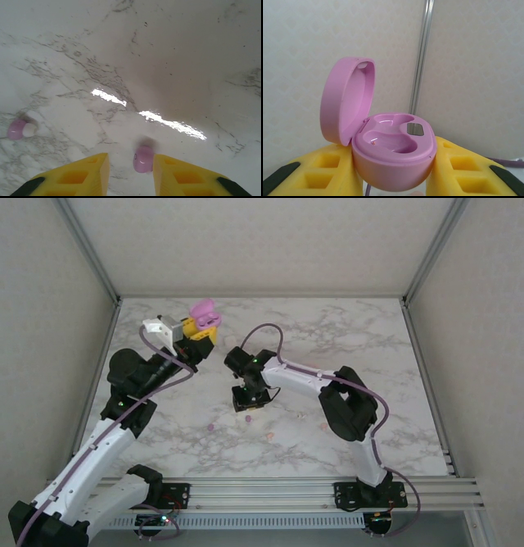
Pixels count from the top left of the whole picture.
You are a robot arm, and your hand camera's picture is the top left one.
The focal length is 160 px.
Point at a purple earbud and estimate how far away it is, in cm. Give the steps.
Pixel: (143, 159)
Opposite edges: (142, 172), (144, 145)
Size in pixels = sqrt((144 - 142)**2 + (172 - 145)**2) = 27 px
Actual size ~ 2.0 cm
Depth = focal length * actual size / size in pixels = 160 * 2.0 / 27 = 11.9 cm
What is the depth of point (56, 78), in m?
0.122
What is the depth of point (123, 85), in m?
0.111
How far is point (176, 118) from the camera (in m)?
0.110
